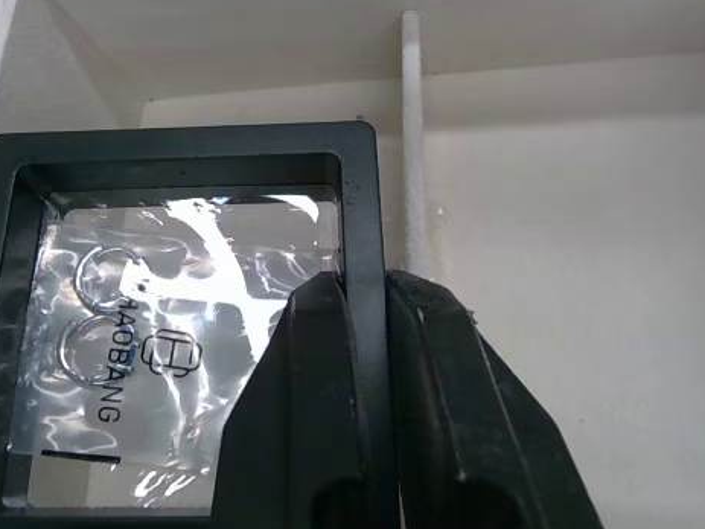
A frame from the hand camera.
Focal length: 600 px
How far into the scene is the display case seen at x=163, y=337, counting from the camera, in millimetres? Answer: Looking through the camera, the display case seen at x=163, y=337 is about 100mm away.
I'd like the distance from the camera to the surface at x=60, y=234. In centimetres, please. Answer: Looking through the camera, the surface at x=60, y=234 is about 10.3cm away.
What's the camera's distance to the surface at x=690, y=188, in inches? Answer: Looking through the camera, the surface at x=690, y=188 is about 5.4in away.
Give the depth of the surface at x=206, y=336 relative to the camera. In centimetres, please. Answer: The distance from the camera to the surface at x=206, y=336 is 10.0cm.
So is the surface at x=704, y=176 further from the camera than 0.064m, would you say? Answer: yes
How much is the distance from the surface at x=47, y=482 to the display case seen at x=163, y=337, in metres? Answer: Straight-line distance, the surface at x=47, y=482 to the display case seen at x=163, y=337: 0.029m.
